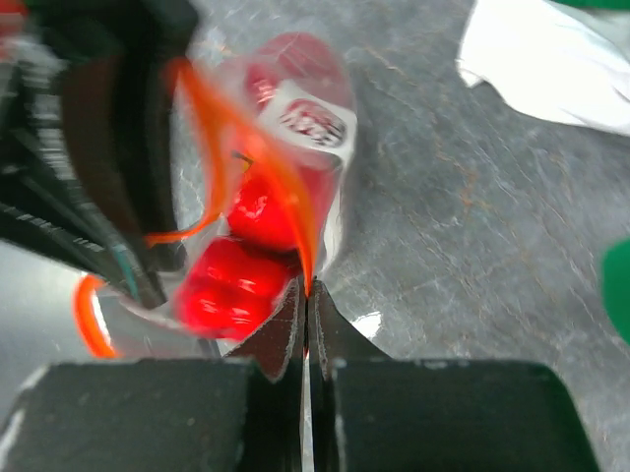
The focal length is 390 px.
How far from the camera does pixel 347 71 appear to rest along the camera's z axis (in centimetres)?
38.2

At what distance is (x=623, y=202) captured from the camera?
1.068 ft

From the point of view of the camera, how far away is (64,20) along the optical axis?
0.090 metres

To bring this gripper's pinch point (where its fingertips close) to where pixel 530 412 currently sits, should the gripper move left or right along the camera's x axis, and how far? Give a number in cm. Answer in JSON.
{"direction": "right", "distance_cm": 2.0}

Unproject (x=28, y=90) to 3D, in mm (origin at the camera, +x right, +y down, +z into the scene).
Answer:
(-71, -36, 95)

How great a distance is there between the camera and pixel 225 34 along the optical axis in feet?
1.360

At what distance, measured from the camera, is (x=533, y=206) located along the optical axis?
0.343 meters

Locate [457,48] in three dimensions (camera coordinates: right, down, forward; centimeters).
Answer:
(13.4, -17.5, 35.5)

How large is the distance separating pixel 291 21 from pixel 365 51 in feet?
0.283

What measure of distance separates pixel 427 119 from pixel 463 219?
10.1 centimetres

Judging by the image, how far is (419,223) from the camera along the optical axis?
36.9 cm

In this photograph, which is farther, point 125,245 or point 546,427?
point 125,245

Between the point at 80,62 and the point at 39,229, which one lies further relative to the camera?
the point at 39,229

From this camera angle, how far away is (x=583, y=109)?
306 millimetres

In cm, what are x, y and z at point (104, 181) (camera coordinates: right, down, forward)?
(-6.9, -1.8, 12.6)

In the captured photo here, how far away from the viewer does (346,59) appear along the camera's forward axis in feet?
1.253

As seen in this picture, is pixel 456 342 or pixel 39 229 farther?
pixel 456 342

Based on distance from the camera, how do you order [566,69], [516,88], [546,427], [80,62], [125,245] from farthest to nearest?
[516,88] > [566,69] > [125,245] > [80,62] > [546,427]

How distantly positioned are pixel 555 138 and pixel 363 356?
348 mm

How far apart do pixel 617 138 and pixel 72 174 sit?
399 mm

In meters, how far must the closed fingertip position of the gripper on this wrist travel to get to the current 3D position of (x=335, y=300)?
0.249

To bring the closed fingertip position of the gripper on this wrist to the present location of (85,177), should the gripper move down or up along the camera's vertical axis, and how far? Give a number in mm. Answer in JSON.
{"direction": "up", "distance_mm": 39}

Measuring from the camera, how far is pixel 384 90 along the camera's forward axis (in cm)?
37.4

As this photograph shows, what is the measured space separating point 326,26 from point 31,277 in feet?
1.551

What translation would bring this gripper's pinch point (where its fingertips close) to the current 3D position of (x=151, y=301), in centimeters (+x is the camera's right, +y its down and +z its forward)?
(-7.1, 0.9, 2.5)

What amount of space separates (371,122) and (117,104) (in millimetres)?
289

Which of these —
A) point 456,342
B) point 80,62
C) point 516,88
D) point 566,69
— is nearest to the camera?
point 80,62
